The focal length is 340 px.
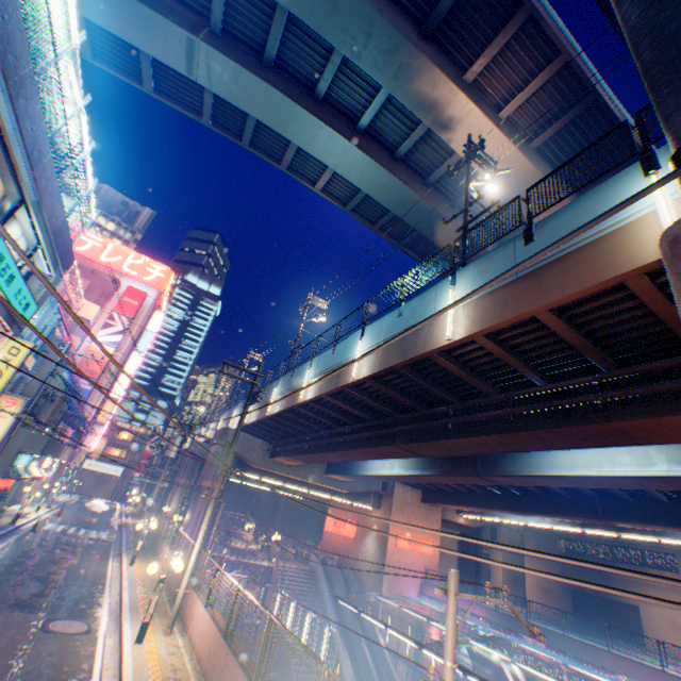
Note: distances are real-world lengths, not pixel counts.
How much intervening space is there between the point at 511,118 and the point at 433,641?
2563 centimetres

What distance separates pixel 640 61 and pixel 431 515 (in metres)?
36.4

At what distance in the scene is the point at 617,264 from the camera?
21.3 ft

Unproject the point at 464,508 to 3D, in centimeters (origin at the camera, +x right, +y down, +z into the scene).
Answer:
(1147, 1550, 3150)

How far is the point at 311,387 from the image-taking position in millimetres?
17375

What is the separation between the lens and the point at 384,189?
21562 millimetres

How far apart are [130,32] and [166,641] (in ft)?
84.6

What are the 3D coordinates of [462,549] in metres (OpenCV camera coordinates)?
(14.03, 24.08, 39.22)

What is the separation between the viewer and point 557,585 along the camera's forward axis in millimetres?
39938

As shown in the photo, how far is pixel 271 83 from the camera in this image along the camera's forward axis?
1777 centimetres

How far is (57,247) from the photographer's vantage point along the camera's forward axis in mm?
14391

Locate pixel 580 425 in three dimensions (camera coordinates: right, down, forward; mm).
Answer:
(6452, 2275, 9156)

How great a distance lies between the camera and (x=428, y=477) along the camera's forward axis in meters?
21.1

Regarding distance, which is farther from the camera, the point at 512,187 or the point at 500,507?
the point at 500,507

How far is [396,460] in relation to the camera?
23.1 metres

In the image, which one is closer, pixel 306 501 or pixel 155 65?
pixel 155 65

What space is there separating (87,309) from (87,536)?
28.9 meters

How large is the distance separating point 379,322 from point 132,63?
21.4m

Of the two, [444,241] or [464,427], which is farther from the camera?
[444,241]

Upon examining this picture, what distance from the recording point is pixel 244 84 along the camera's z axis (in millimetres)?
17828

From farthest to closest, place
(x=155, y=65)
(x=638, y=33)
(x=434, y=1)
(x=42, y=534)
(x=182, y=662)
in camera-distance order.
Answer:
(x=42, y=534) > (x=155, y=65) > (x=434, y=1) > (x=182, y=662) > (x=638, y=33)

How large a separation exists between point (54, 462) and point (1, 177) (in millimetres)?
33076

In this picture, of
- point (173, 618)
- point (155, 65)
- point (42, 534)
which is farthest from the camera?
point (42, 534)
